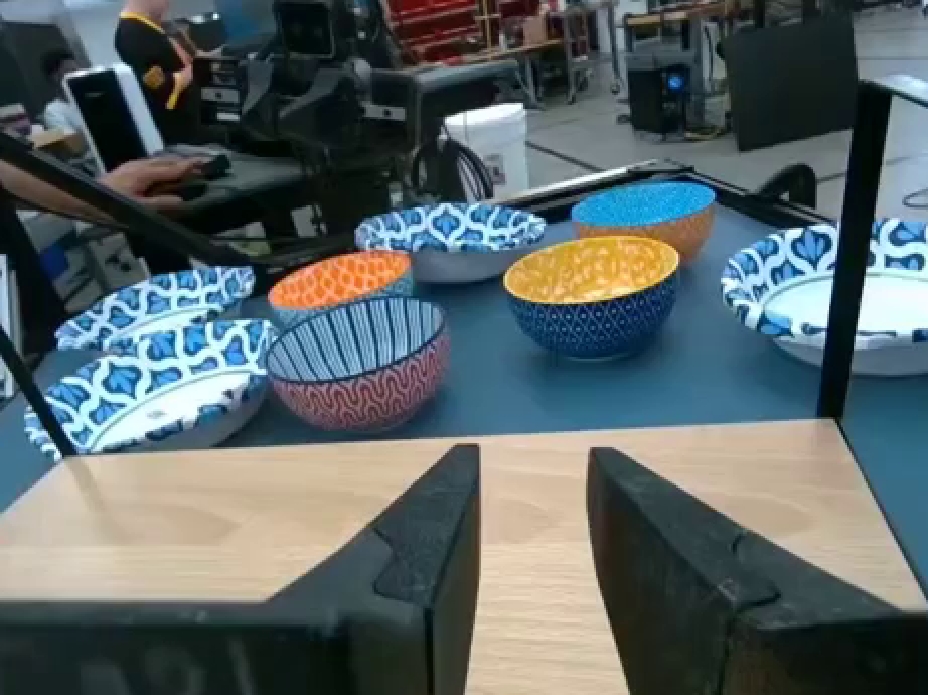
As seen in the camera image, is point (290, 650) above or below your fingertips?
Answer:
below
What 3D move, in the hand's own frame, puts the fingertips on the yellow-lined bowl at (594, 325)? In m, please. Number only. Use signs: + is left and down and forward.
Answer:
(-0.064, 0.067, 0.297)
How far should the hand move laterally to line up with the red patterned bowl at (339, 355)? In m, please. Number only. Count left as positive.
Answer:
0.106
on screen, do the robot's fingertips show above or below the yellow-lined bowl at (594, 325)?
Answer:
below
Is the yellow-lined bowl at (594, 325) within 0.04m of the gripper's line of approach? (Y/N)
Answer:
N
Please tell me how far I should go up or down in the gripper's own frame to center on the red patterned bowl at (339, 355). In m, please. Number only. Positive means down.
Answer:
0.100
